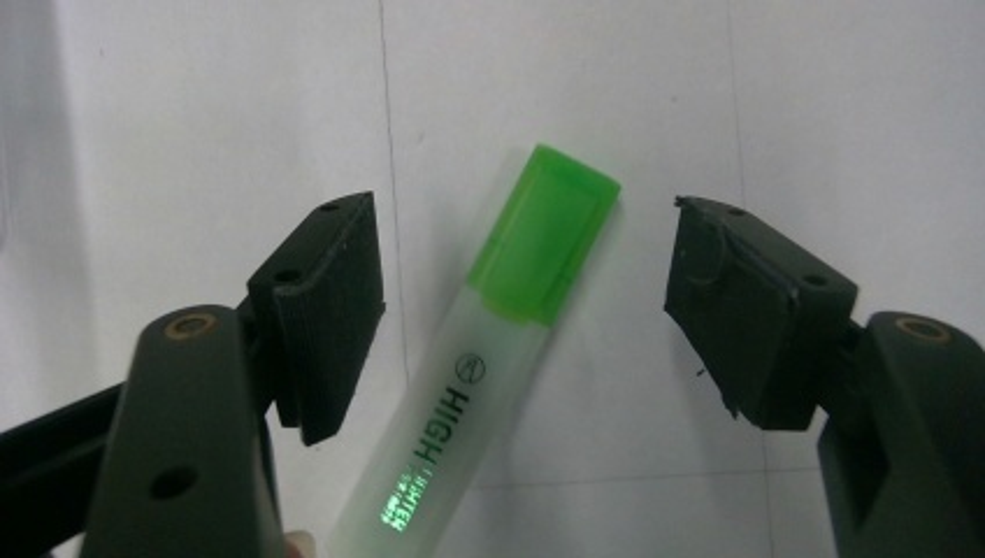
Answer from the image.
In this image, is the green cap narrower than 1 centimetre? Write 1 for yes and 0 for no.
0
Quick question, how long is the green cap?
4.1 centimetres
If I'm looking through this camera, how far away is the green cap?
12.2 centimetres
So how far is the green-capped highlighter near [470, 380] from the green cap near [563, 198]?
4.9 centimetres
